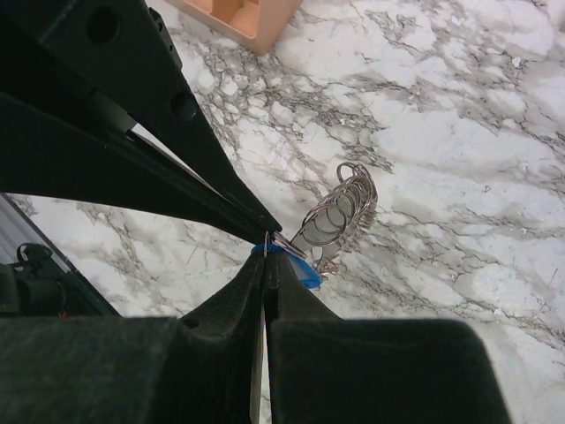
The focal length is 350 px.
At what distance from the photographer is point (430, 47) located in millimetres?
424

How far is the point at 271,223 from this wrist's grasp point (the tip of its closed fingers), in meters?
0.01

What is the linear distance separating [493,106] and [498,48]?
7.1 cm

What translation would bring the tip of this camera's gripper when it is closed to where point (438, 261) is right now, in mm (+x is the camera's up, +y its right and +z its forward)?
(-35, 181, 241)

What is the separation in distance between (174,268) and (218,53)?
0.32 m

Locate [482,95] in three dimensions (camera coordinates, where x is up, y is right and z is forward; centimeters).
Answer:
(13.7, 23.0, 39.9)

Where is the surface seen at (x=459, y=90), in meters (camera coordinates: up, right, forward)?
(0.145, 0.207, 0.407)

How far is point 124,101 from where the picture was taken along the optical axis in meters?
0.08

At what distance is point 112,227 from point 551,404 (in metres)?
0.58

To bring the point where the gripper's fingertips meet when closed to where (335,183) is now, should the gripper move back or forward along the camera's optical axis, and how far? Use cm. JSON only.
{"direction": "forward", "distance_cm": 28.5}

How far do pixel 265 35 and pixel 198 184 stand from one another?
407mm

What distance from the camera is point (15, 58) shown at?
0.07 meters

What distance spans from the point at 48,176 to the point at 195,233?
0.41m

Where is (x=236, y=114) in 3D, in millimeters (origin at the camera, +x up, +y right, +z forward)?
(139, -67, 487)

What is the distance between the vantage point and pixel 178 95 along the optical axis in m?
0.10

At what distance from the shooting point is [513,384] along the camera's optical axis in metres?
0.35

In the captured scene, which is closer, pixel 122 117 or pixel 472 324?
pixel 122 117

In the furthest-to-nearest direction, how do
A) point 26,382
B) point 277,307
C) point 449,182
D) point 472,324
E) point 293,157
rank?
point 293,157, point 449,182, point 472,324, point 277,307, point 26,382

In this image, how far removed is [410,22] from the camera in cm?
43.5

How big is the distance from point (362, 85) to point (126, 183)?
1.324 feet

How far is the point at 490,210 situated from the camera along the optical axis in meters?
0.38

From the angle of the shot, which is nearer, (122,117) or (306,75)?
(122,117)

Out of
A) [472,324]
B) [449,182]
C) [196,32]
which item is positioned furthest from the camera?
[196,32]

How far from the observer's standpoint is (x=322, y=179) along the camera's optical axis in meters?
0.44

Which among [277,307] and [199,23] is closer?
[277,307]

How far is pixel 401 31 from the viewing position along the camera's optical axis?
1.432 feet

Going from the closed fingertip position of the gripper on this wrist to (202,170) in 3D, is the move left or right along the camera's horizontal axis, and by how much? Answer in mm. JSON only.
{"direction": "left", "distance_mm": 20}
